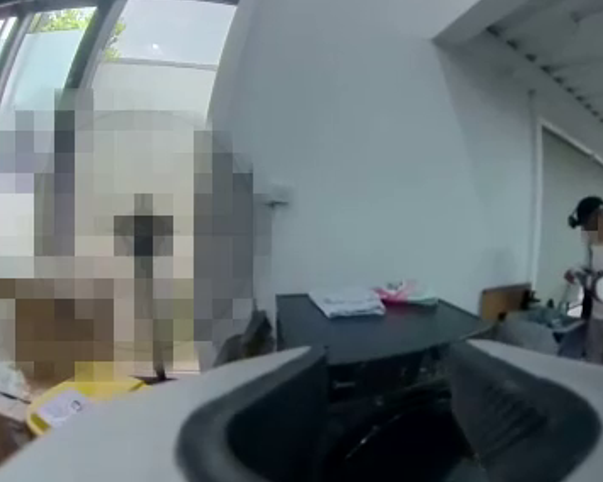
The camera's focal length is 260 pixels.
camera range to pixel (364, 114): 119 cm.
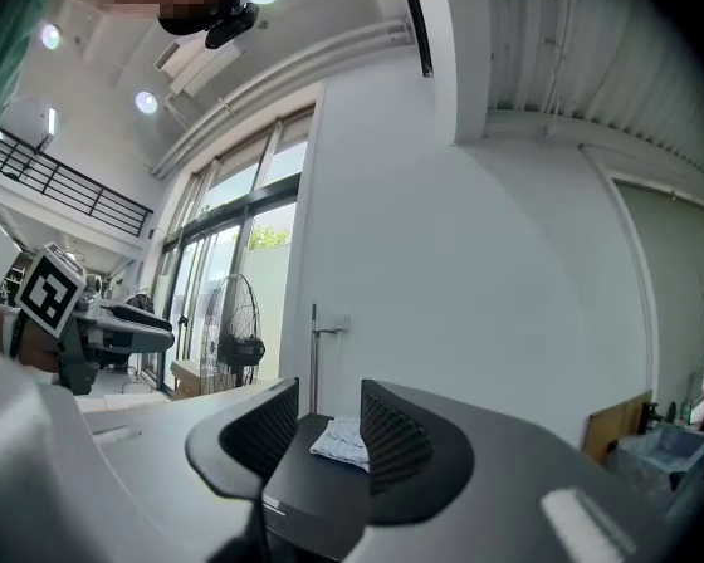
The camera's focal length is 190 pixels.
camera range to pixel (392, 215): 105 cm.
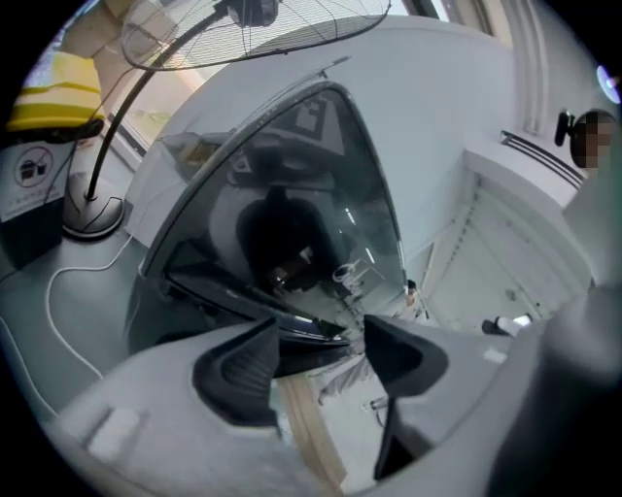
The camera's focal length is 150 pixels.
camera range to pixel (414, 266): 253 cm.
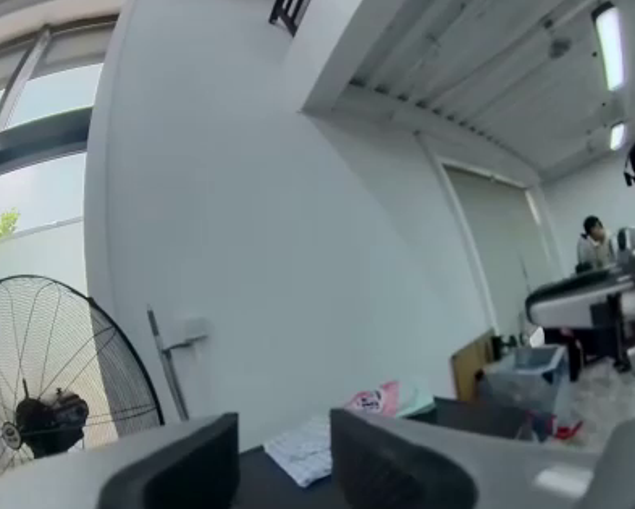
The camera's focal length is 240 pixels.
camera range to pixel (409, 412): 52 cm.
